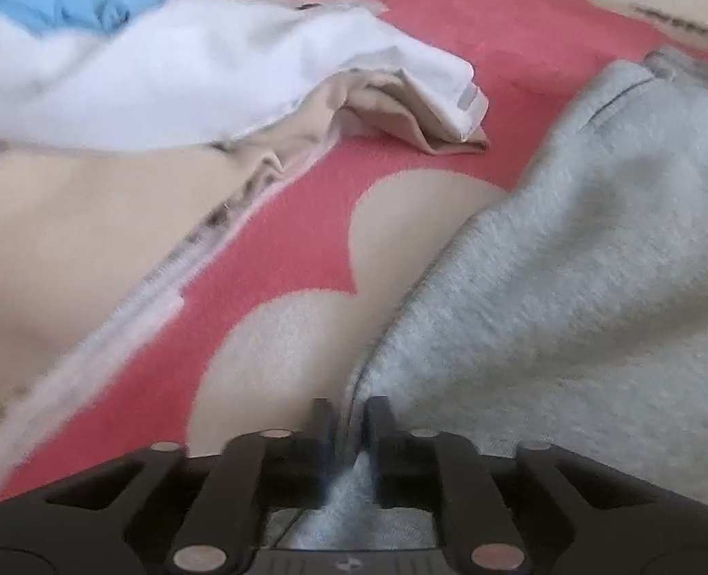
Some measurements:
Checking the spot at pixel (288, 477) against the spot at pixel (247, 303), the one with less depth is the spot at pixel (288, 477).
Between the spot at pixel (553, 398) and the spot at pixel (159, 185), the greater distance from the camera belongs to the spot at pixel (159, 185).
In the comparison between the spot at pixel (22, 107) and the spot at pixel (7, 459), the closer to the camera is the spot at pixel (7, 459).
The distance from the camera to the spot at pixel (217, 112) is 216 millimeters.
